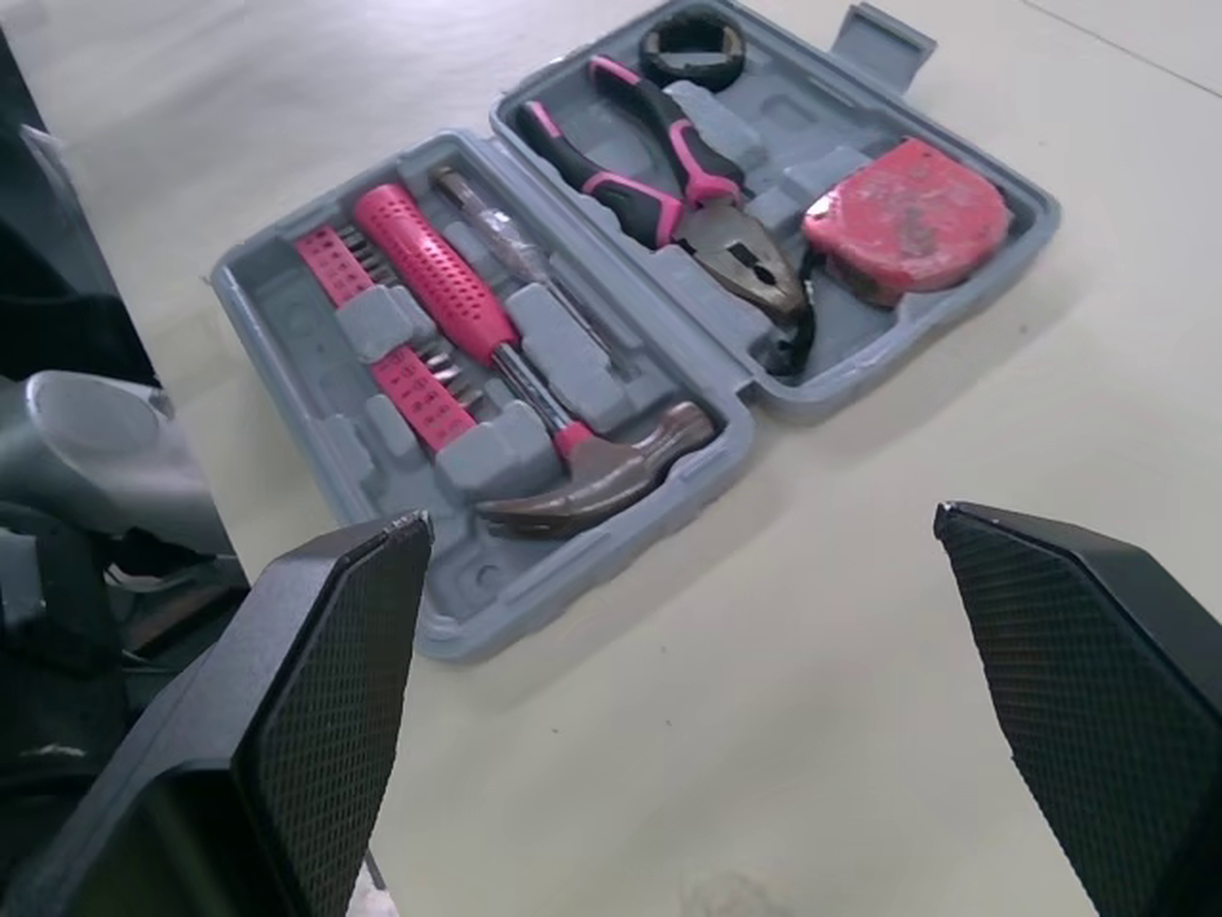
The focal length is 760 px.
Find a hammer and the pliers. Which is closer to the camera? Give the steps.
Hammer: pixel (613, 476), depth ≈ 22.7 cm
Pliers: pixel (728, 239), depth ≈ 26.5 cm
Depths: 22.7 < 26.5
Closer to the camera: hammer
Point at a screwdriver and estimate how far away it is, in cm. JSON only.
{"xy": [524, 258], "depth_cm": 27.8}
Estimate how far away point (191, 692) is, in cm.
6.1
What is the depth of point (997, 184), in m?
0.255
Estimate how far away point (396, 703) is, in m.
0.086
